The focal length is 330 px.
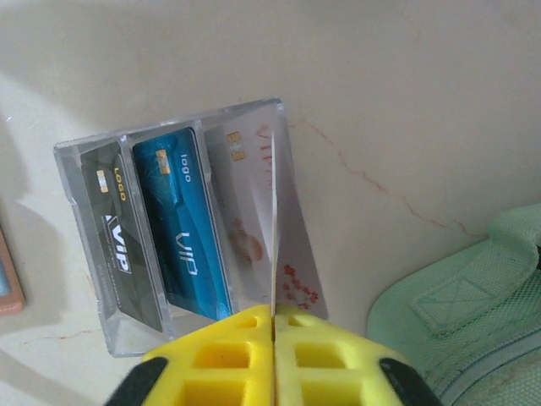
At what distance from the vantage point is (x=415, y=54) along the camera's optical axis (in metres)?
0.182

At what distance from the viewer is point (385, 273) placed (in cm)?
20.1

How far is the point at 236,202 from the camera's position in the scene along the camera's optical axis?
14.7 centimetres

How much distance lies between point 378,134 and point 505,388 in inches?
5.07

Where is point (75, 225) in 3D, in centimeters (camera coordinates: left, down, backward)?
(11.3, 1.3, -19.3)

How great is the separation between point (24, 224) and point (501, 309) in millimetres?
247

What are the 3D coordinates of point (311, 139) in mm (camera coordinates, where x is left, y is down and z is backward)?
(-24, -36, -188)

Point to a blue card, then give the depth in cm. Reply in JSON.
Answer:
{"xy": [182, 238], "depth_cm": 15.4}

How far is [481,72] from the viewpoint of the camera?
0.604 ft

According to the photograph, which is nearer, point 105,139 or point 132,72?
point 105,139

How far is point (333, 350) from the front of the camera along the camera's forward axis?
0.071 metres

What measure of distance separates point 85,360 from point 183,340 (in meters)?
0.180

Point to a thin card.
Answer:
[275,238]

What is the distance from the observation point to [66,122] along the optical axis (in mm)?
183

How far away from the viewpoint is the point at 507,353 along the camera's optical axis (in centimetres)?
12.2

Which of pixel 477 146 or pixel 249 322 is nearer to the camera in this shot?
pixel 249 322

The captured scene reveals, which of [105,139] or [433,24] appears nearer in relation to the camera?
[105,139]

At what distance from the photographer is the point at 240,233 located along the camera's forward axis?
0.495 feet

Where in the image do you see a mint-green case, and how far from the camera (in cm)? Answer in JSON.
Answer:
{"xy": [456, 295], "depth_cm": 15.8}

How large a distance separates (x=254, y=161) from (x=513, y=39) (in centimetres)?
16.6

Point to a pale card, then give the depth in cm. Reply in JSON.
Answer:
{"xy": [241, 221], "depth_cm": 14.8}

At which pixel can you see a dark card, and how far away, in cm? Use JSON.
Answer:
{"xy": [115, 246], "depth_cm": 17.0}
